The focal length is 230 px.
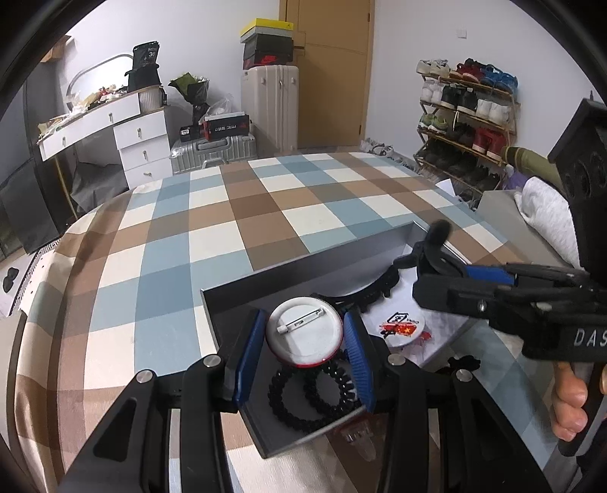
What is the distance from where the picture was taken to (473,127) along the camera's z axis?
982 mm

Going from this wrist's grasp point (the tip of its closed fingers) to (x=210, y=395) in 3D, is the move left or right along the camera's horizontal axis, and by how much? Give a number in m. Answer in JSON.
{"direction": "left", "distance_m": 0.029}

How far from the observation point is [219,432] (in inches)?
1.98

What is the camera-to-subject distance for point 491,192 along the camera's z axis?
0.329m

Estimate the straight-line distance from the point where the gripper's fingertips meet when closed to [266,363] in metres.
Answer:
0.041

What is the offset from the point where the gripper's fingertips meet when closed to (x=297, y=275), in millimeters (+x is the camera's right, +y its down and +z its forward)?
(-4, -23, 31)

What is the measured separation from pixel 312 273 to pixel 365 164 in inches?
16.53

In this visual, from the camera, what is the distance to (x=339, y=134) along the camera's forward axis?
2.018 meters

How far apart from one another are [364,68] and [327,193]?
7.161ft

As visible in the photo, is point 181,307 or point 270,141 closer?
point 181,307

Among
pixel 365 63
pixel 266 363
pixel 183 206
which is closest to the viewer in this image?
pixel 266 363

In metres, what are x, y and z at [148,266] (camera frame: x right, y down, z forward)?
(-0.179, 0.008, 0.227)

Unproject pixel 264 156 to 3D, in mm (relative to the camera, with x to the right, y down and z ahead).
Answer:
(-248, -661, 1393)

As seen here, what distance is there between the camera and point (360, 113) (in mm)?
1939

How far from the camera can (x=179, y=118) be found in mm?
1342

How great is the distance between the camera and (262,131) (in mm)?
1282

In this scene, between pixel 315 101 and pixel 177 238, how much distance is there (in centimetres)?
199.6

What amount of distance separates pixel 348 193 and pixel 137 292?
1.101 feet

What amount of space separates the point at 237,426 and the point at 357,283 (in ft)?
0.484

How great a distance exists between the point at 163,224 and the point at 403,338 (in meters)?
0.326

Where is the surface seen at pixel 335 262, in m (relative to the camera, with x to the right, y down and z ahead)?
(0.023, 0.002, 0.172)

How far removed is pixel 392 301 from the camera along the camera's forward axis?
198 millimetres

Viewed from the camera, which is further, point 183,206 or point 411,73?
point 411,73

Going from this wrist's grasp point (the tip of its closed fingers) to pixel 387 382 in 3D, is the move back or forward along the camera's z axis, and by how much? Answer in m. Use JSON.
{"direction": "back", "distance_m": 0.061}

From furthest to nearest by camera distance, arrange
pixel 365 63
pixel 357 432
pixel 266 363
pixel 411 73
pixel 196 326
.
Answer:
pixel 365 63 > pixel 411 73 > pixel 196 326 > pixel 266 363 > pixel 357 432

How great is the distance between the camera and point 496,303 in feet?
0.242
